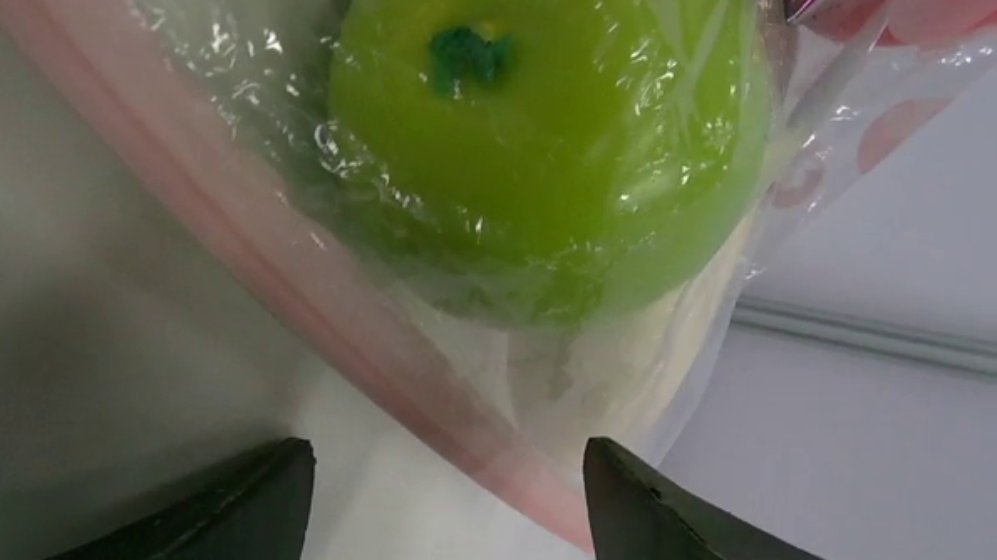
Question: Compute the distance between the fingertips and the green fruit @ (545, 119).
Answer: 8 cm

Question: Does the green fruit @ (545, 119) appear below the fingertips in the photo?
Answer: no

